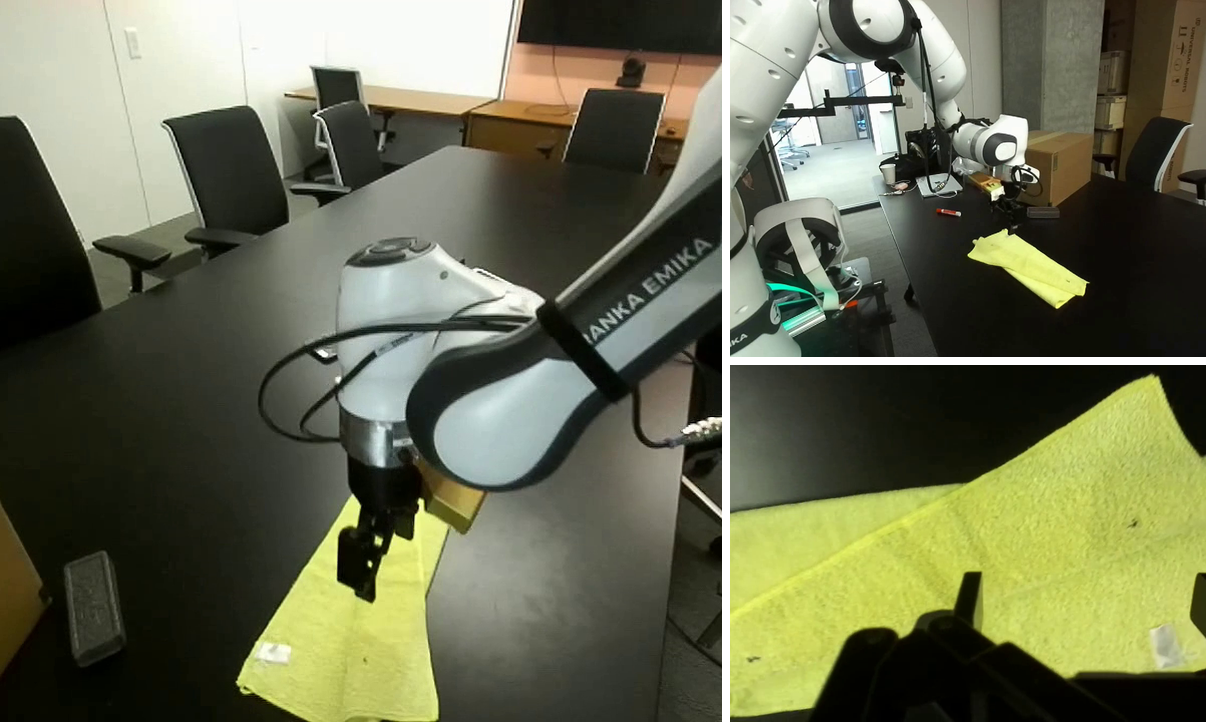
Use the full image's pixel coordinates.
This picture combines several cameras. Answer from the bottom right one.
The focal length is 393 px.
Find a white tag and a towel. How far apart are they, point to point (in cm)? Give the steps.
White tag: pixel (1165, 646), depth: about 28.2 cm
Towel: pixel (1066, 518), depth: about 25.6 cm
Difference in the image plane: about 11.8 cm
Depth difference = 28.2 - 25.6 = 2.6 cm
Distance = sqrt(difference in the image plane^2 + depth difference^2) = sqrt(11.8^2 + 2.6^2) = 12.1 cm
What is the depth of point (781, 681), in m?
0.264
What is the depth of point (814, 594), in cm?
25.4
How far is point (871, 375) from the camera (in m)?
0.235
